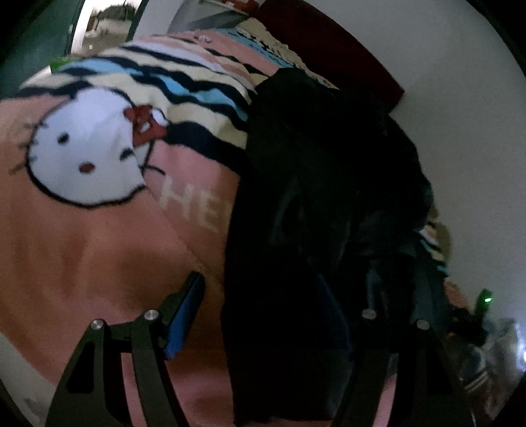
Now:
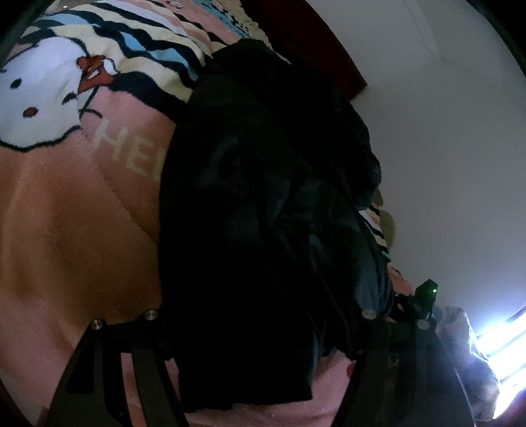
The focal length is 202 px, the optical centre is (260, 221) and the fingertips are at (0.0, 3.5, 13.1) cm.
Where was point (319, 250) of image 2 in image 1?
[377, 284]
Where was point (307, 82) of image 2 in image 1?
[352, 111]
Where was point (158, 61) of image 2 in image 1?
[205, 106]
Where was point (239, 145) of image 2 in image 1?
[300, 195]
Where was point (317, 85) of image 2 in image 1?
[362, 112]
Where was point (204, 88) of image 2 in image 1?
[257, 132]
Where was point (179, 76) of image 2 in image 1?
[229, 120]
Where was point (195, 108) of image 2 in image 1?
[254, 156]
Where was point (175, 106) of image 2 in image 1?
[233, 155]
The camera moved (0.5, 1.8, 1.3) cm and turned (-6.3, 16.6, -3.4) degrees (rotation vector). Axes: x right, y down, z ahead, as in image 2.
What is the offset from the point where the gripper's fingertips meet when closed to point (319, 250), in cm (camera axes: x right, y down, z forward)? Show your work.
In image 1: (377, 284)
Lens distortion: too large to triangulate
Depth by eye ~ 12.8 cm
Right of the camera ~ 3.9 cm
Down from the camera ~ 1.9 cm
Offset = (right, down, depth) - fingertips = (3.9, 1.9, 12.8) - (0.0, 3.5, 13.1) = (3.9, -1.6, -0.3) cm
Between the fingers? maybe
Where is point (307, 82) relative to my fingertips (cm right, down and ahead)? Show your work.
In image 1: (352, 111)
Lens distortion: too large to triangulate
Depth by eye ~ 22.9 cm
Right of the camera ~ 6.6 cm
Down from the camera ~ -19.4 cm
Offset = (right, down, depth) - fingertips = (6.6, -19.4, 22.9) - (0.0, 3.5, 13.1) = (6.6, -22.9, 9.8) cm
Between the fingers? no
